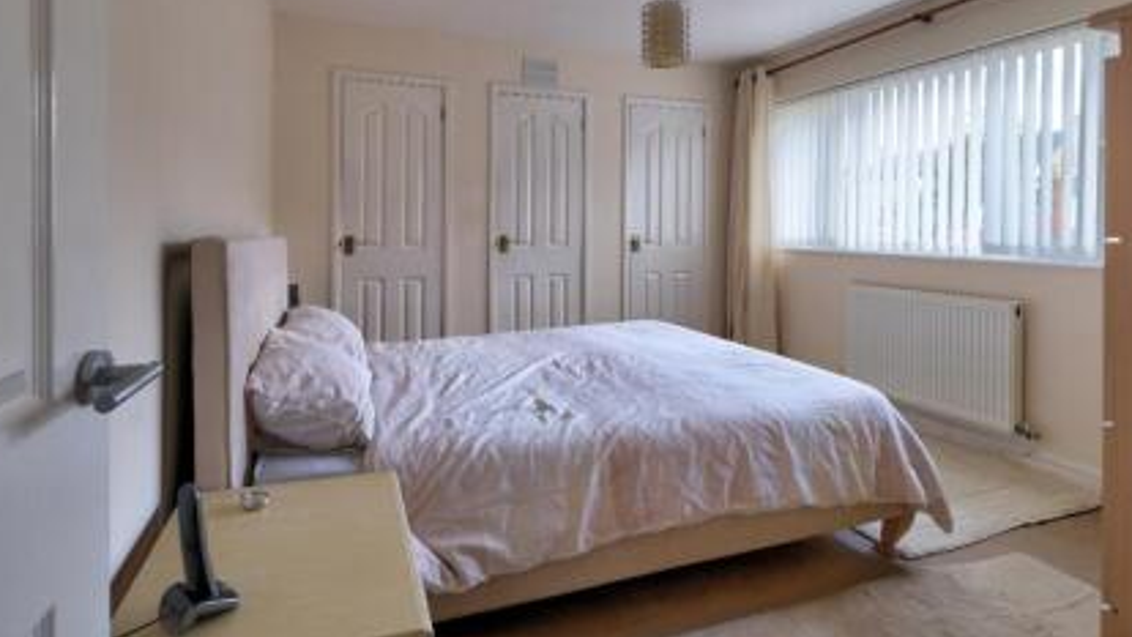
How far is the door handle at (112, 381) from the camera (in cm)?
46.8
